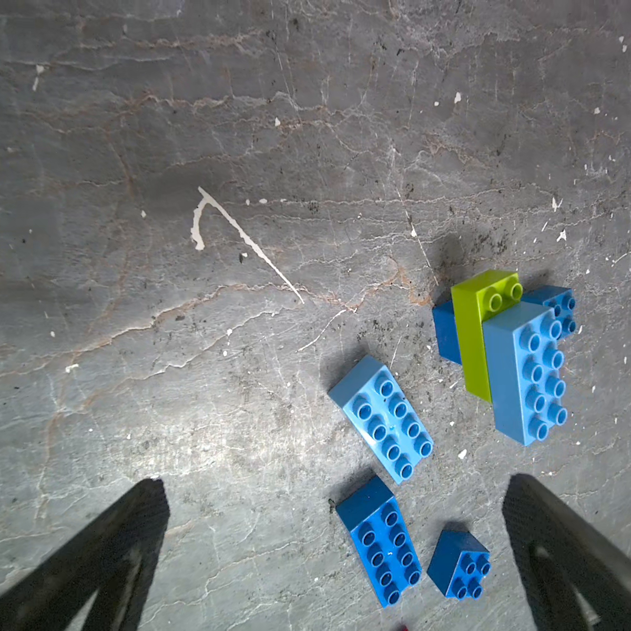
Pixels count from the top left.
- Tracing a straight line with your finger from the small blue brick at (373, 401) toward the lime-green long lego brick at (491, 292), do you move left or right?
A: left B: right
- B
- If you cut the photo vertically between the small blue brick at (373, 401) and the lime-green long lego brick at (491, 292), would the lime-green long lego brick at (491, 292) be on the right-hand piece?
A: no B: yes
- B
- Taking min over x of the image's centre point and the long blue brick at (555, 296), which would be picked, the object or the centre?
A: the centre B: the object
- A
